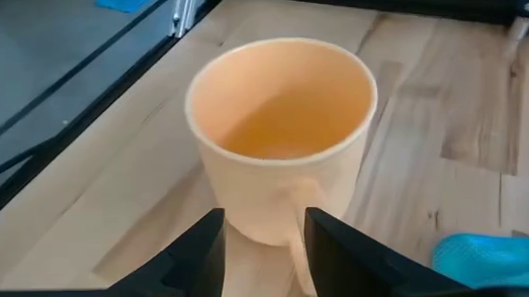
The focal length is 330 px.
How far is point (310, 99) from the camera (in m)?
0.183
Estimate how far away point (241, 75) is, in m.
0.176
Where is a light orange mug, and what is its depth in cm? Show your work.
Location: (282, 97)
Endpoints: (245, 234), (298, 38)
Size in the image = √((298 - 245)² + (234 - 38)²) = 203 px
Actual size ≈ 10.8 cm
Depth = focal length × actual size / size in the image = 330 × 10.8 / 203 = 17.6 cm
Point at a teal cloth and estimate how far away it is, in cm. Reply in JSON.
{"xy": [485, 261], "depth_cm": 15.9}
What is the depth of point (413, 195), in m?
0.208
